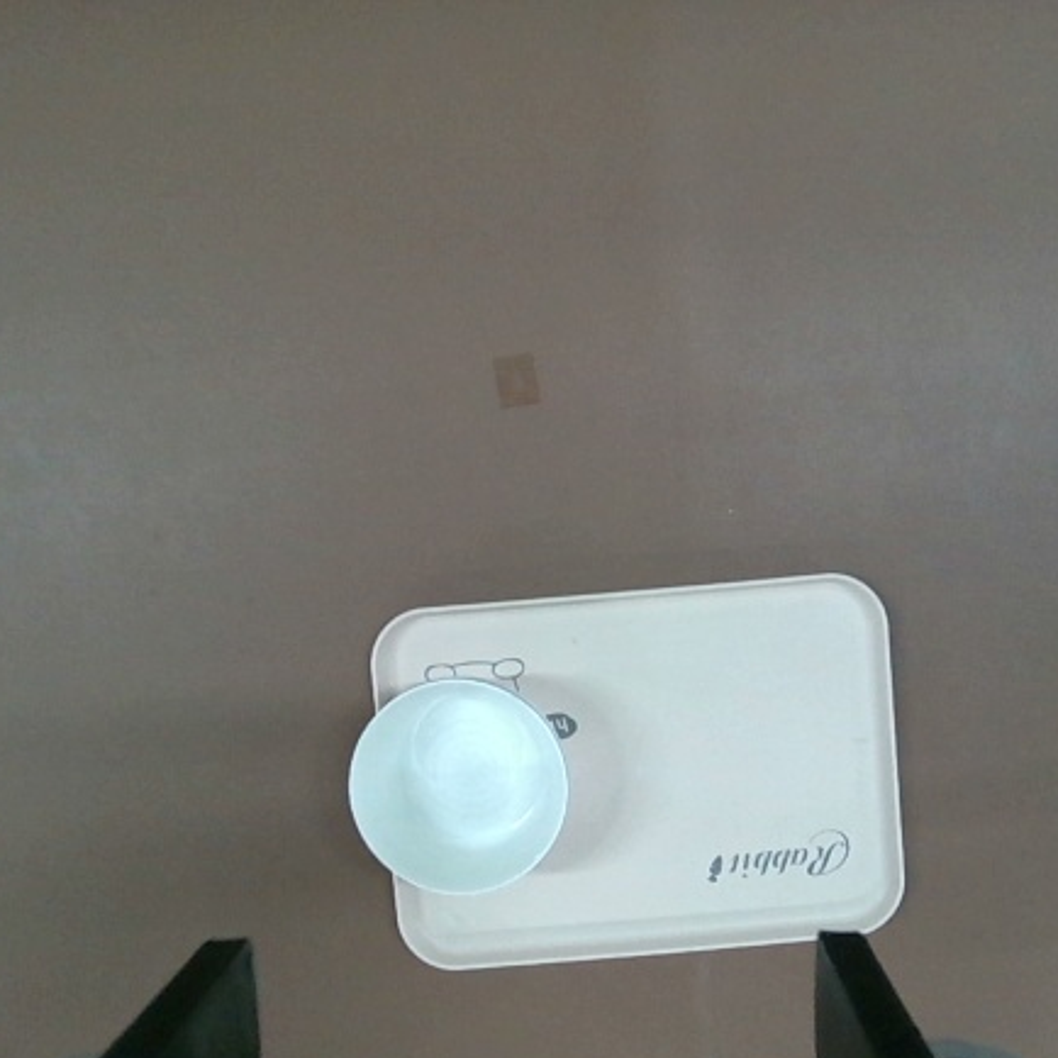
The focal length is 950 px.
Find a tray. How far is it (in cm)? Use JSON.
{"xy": [720, 713], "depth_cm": 56.8}
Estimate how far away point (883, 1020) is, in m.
0.120
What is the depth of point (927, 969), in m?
0.579
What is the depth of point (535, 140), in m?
0.548
